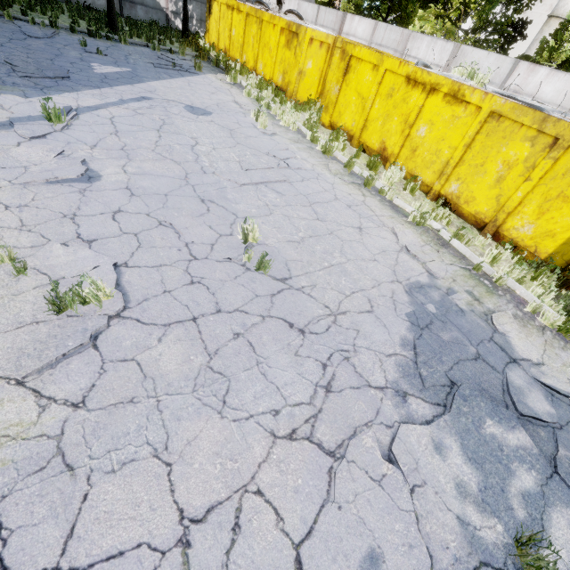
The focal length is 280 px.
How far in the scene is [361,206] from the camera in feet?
22.4

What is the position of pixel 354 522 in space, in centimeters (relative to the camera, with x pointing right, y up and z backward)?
(56, -194, -233)

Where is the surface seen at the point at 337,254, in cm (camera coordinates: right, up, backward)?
(93, 55, -511)

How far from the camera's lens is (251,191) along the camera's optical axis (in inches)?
236

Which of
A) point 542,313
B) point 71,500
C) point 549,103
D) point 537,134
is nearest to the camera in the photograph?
point 71,500

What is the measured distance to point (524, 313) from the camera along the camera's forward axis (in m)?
5.20

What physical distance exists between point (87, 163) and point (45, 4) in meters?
16.8

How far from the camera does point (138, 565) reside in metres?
1.90

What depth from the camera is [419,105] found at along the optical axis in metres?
7.98

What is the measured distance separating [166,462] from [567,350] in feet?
20.2

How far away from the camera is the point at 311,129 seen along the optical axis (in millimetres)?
9672

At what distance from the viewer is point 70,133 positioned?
592cm

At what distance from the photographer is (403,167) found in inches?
344

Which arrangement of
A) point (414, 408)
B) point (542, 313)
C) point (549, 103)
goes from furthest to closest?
point (549, 103) → point (542, 313) → point (414, 408)

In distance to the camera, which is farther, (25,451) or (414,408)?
(414,408)

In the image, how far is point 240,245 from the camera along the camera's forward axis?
14.8 ft

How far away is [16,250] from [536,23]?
94.9m

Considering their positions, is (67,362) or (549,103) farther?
(549,103)

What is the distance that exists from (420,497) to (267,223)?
4.38m

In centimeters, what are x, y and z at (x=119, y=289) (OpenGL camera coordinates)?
(-199, -6, -343)

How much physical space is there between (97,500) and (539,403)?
4.96 m

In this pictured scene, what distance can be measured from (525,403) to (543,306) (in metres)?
2.69
